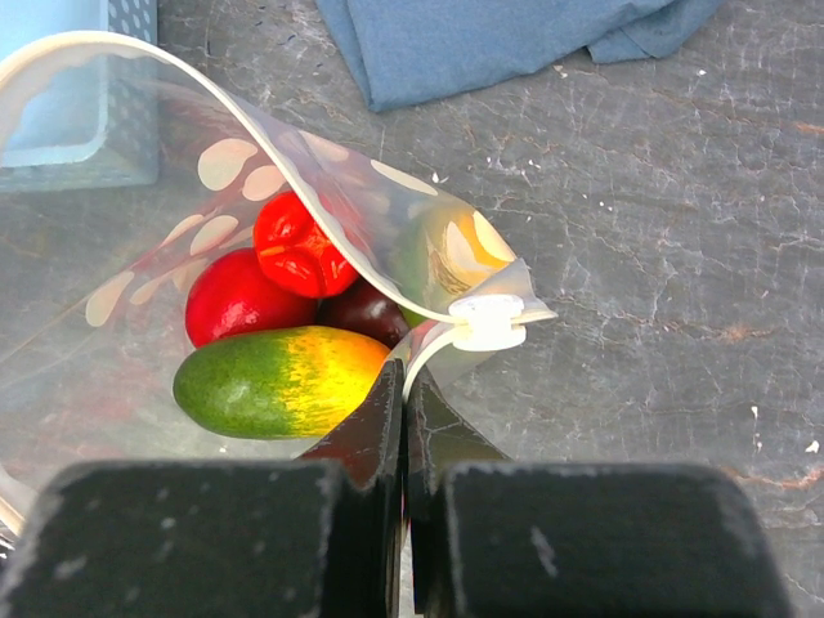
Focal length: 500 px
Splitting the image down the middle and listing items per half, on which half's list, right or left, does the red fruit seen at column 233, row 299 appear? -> left
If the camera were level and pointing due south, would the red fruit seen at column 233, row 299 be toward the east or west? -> east
